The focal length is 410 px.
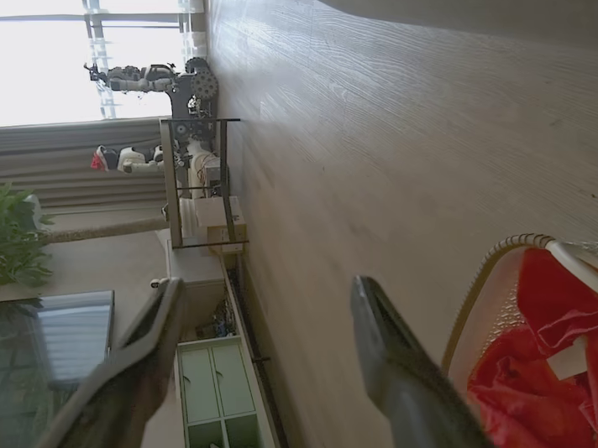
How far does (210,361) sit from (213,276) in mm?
555

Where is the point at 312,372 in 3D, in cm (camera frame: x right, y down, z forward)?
(4.3, 52.7, 149.1)

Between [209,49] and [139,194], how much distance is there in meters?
1.418

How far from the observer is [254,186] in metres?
2.134

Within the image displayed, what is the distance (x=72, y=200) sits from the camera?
3611mm

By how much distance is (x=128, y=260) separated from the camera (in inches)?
118.91

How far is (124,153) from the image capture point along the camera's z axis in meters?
3.208

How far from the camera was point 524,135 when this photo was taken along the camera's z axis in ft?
1.737

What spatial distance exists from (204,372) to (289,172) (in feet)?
3.253

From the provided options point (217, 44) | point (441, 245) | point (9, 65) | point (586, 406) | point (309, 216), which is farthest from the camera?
point (9, 65)

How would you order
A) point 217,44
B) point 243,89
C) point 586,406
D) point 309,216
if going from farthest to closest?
point 217,44, point 243,89, point 309,216, point 586,406

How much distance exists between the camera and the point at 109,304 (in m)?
2.620

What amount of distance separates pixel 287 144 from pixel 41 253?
8.247 ft

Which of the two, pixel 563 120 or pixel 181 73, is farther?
pixel 181 73

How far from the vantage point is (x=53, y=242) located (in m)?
2.898

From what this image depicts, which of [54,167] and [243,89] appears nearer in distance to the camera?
[243,89]

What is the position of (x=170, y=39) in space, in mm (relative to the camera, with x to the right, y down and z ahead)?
(-1093, -1562, 3436)

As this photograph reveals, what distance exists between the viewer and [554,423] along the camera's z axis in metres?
0.398

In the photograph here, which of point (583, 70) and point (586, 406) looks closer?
point (586, 406)

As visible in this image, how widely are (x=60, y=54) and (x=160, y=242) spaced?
1826mm

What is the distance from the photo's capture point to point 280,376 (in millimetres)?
1988

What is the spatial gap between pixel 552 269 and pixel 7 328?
2.995 m

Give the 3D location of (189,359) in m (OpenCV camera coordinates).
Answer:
(-0.511, 0.632, 1.906)
